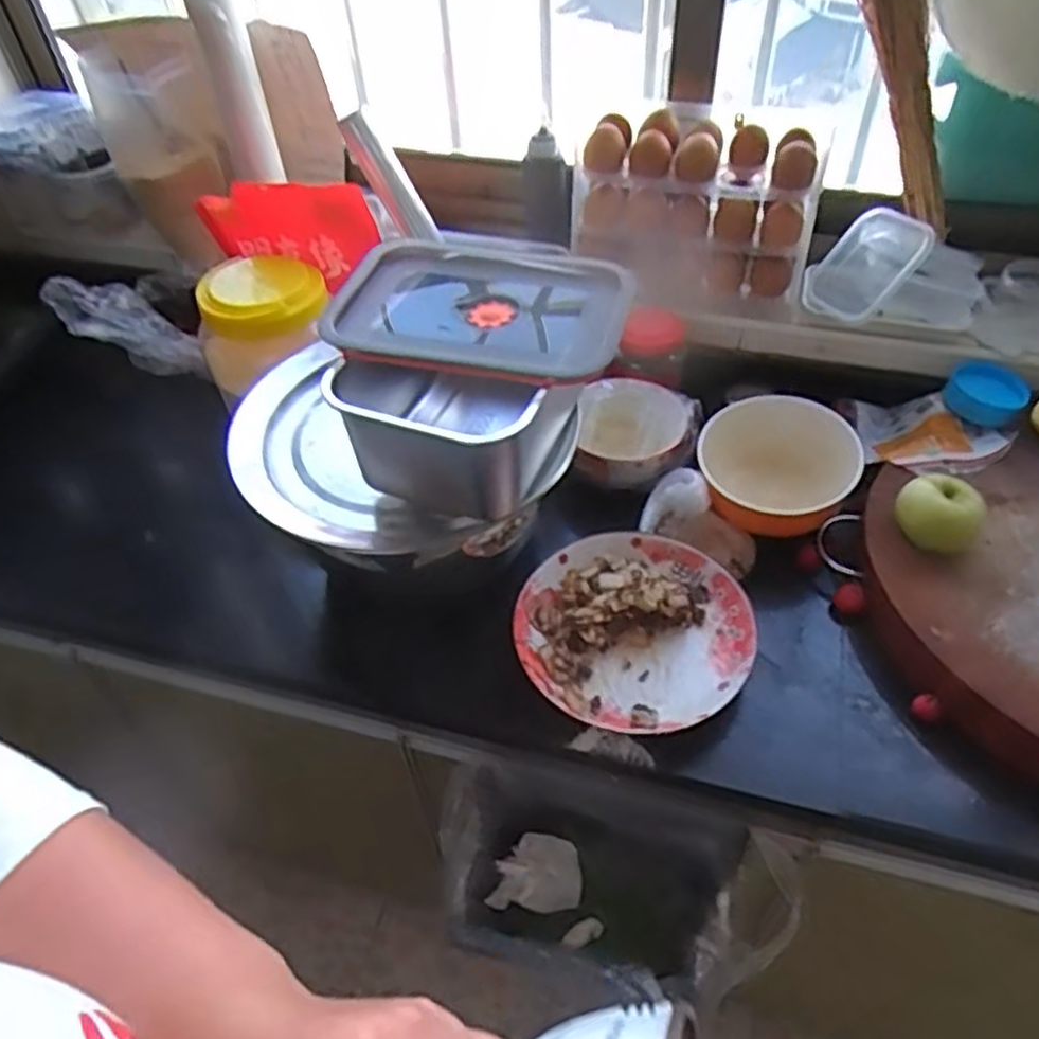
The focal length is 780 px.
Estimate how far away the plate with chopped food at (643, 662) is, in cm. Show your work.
Edges: (511, 633), (759, 634)
Actual span ≈ 21.4 cm
Apparent span = √((759 − 511)² + (634 − 633)²) = 248 px
Distance from the camera = focal length × actual span / apparent span = 780 × 21.4 / 248 = 67.3 cm
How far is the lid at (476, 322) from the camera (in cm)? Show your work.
Edges: (330, 298), (620, 340)
Actual span ≈ 22.5 cm
Apparent span = √((620 − 330)² + (340 − 298)²) = 293 px
Distance from the camera = focal length × actual span / apparent span = 780 × 22.5 / 293 = 59.9 cm
